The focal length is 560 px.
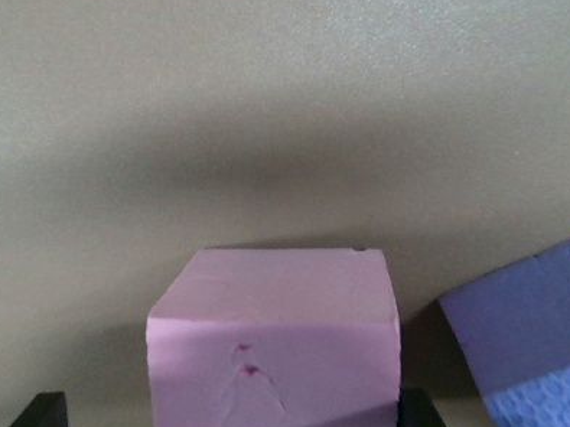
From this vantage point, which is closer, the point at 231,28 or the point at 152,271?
the point at 231,28

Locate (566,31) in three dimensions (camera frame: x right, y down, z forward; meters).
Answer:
(0.084, -0.055, 0.166)

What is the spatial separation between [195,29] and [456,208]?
10.3 cm

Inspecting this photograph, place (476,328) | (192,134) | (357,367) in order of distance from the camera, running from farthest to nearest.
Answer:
(192,134), (476,328), (357,367)

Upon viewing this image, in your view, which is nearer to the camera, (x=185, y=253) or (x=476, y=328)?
(x=476, y=328)

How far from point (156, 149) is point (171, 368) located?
0.253 ft

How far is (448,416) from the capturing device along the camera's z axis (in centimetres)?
20.3

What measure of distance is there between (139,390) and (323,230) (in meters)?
0.095

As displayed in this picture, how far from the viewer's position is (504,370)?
0.143 metres

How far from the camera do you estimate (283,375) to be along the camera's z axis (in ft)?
0.468

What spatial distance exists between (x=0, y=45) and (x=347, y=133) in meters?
0.121

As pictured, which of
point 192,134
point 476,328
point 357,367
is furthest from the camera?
point 192,134

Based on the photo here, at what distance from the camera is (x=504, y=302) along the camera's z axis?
0.557 ft

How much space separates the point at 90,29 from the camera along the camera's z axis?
0.593 ft

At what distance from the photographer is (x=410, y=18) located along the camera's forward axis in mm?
170

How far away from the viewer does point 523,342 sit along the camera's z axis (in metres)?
0.149

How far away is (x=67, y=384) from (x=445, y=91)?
0.176m

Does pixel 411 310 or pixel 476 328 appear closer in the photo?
pixel 476 328

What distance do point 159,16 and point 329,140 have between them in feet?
0.224

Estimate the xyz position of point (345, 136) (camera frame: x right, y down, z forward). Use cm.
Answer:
(2.0, -2.5, 18.1)

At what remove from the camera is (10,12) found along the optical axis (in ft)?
0.597

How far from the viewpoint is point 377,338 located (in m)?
0.138

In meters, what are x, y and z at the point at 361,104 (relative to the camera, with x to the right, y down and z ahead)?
(0.024, -0.035, 0.178)
